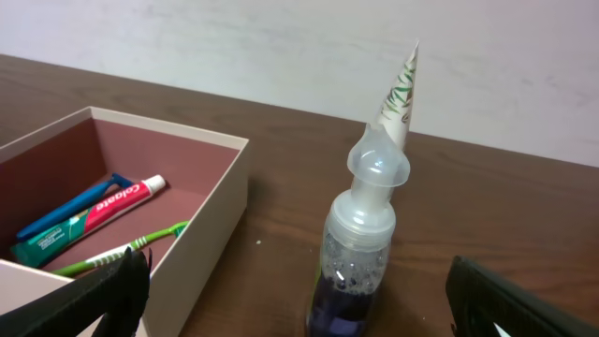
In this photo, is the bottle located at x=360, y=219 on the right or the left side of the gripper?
Right.

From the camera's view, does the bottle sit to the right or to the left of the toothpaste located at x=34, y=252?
Right.

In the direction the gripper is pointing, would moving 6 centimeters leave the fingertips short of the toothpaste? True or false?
True.

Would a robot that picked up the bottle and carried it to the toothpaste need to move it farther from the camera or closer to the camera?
Farther.

